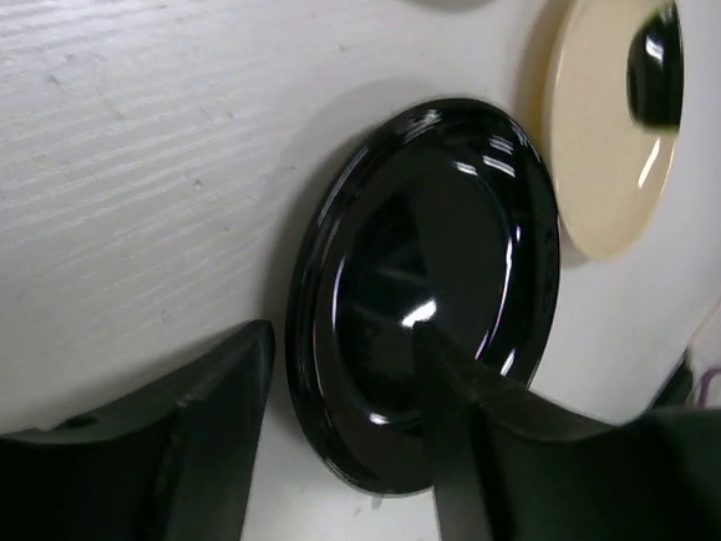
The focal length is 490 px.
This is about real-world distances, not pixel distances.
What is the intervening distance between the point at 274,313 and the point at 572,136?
0.181 metres

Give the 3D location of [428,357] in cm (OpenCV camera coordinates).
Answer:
(1.6, 2.0, 11.4)

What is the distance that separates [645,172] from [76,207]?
1.008ft

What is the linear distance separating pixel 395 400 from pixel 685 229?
337 millimetres

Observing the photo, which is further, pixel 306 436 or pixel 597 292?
pixel 597 292

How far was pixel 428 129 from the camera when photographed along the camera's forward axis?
161mm

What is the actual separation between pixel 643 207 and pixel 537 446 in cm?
30.0

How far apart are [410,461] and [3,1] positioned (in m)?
0.178

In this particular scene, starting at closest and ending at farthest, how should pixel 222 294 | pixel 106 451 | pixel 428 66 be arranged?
pixel 106 451, pixel 222 294, pixel 428 66

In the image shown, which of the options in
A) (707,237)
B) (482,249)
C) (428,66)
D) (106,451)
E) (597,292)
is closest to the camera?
(106,451)

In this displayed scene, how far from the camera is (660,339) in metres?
0.401

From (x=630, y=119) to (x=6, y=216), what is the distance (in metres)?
0.306

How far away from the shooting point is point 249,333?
12.9 cm

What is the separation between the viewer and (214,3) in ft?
0.403

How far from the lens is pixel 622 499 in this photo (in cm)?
3.7

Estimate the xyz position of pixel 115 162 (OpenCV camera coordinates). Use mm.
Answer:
(-58, -25, 114)

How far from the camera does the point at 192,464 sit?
0.080m

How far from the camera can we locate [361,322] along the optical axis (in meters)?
0.168

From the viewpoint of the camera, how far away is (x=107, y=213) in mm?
115

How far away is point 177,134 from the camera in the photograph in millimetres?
122

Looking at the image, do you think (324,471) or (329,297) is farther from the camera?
(324,471)

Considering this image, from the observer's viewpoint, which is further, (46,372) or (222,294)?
(222,294)

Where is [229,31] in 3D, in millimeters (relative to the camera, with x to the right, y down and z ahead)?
(-34, -62, 127)
